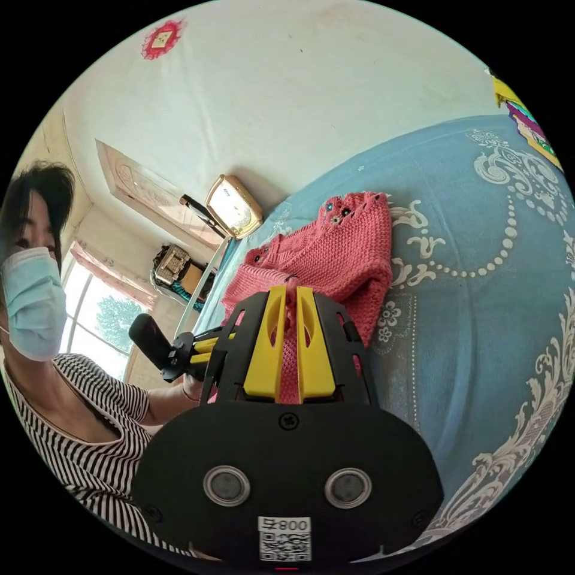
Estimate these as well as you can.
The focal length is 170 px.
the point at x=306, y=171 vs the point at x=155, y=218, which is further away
the point at x=155, y=218
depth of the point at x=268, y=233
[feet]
2.3 ft
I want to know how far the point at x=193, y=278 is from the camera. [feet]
7.4 ft
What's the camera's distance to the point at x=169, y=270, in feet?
6.2 ft
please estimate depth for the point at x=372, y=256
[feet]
0.7 ft
